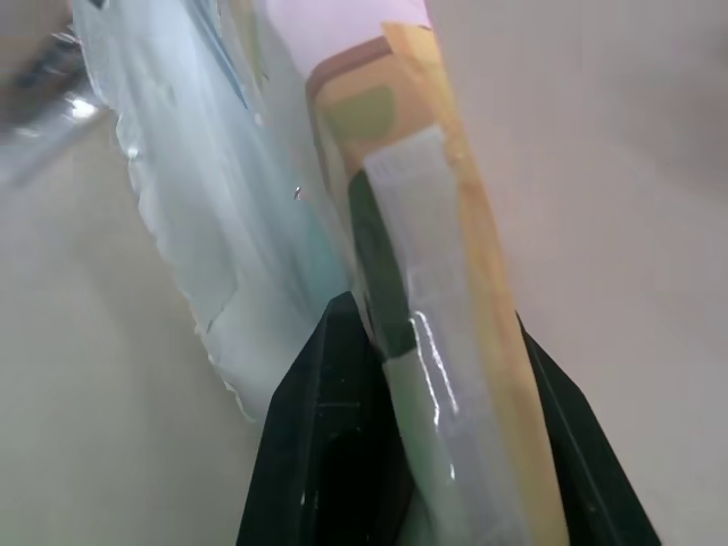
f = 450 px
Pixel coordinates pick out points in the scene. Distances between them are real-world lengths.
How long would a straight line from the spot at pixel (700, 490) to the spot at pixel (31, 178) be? 25.3 centimeters
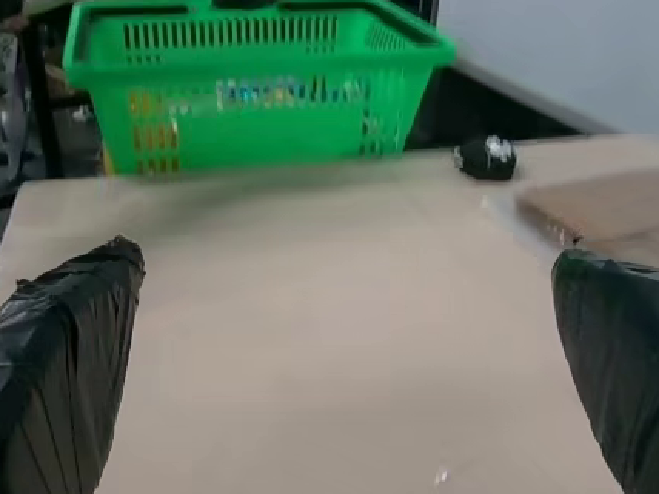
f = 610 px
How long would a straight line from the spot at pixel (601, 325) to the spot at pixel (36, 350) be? 7.4 centimeters
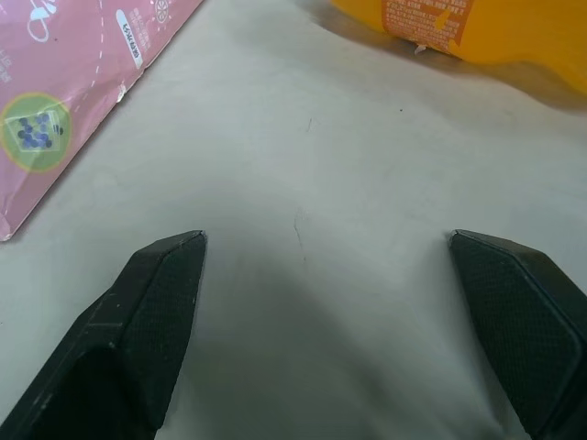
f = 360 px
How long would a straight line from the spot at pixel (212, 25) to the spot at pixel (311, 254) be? 12.8 centimeters
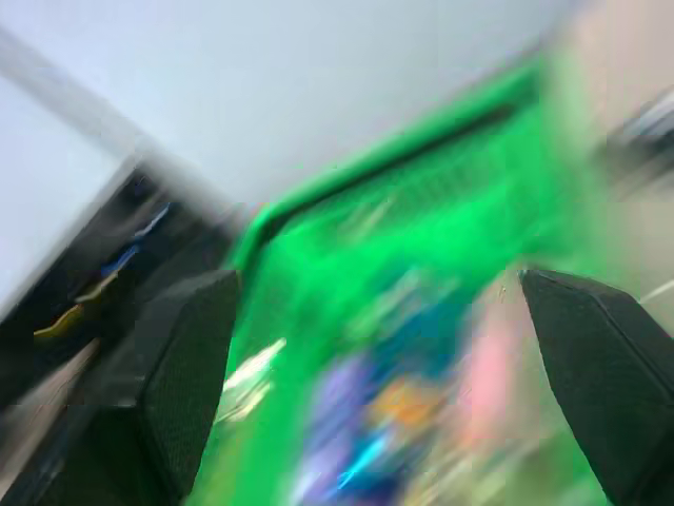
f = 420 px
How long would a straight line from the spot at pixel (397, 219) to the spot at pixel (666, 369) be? 28.5 centimeters
